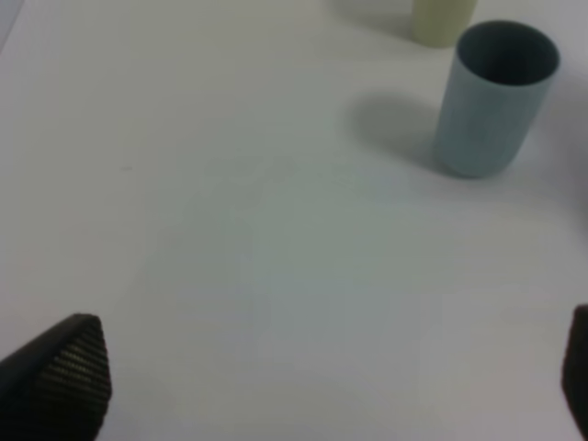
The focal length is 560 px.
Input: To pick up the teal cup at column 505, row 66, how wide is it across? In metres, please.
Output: 0.066 metres
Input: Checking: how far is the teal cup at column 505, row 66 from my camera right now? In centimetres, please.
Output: 43.0 centimetres
